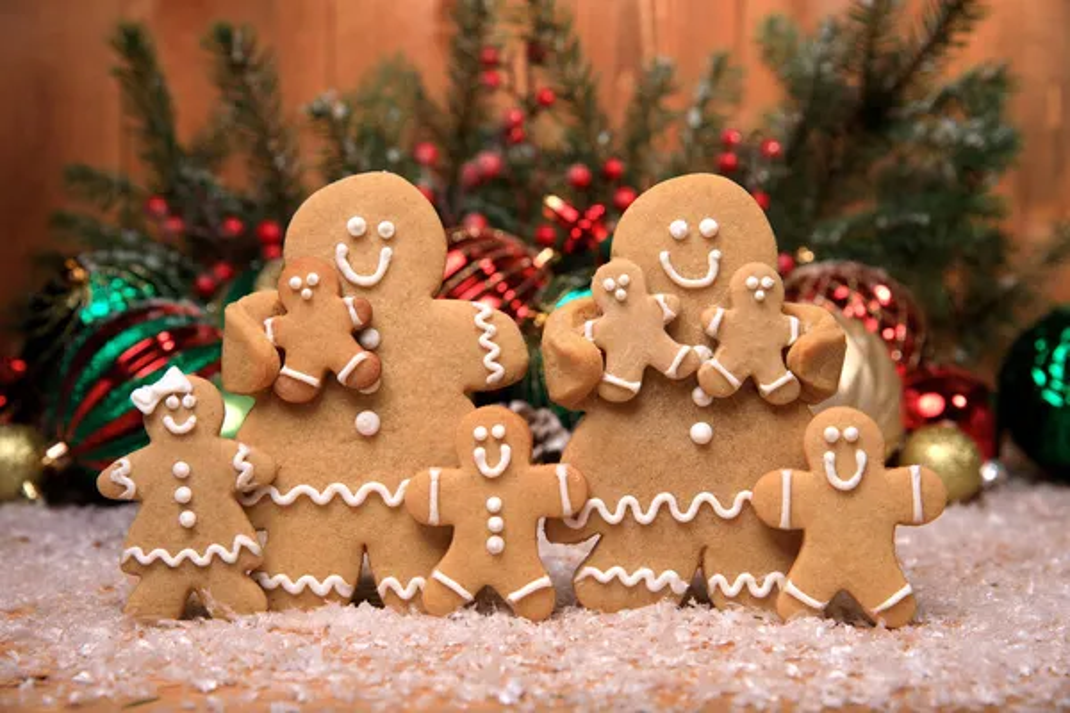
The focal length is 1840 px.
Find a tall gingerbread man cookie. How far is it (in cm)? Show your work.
Position in the image: (355, 426)
Edge pixels: (334, 601), (402, 180)
Apparent size = sqrt((402 - 334)^2 + (601 - 180)^2) = 426 px
Actual size ≈ 15.6 cm
Depth = focal length * actual size / apparent size = 1840 * 15.6 / 426 = 67.4 cm
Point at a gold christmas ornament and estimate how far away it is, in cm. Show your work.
Position in the image: (869, 382)
Edge pixels: (846, 318), (890, 453)
Apparent size = sqrt((890 - 846)^2 + (453 - 318)^2) = 142 px
Actual size ≈ 6.7 cm
Depth = focal length * actual size / apparent size = 1840 * 6.7 / 142 = 86.8 cm
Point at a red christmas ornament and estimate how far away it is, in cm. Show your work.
Position in the image: (865, 303)
Edge pixels: (798, 268), (924, 339)
Apparent size = sqrt((924 - 798)^2 + (339 - 268)^2) = 145 px
Actual size ≈ 7.5 cm
Depth = focal length * actual size / apparent size = 1840 * 7.5 / 145 = 95.2 cm
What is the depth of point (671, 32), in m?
1.173
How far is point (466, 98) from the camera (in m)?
1.022
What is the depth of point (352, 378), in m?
0.661
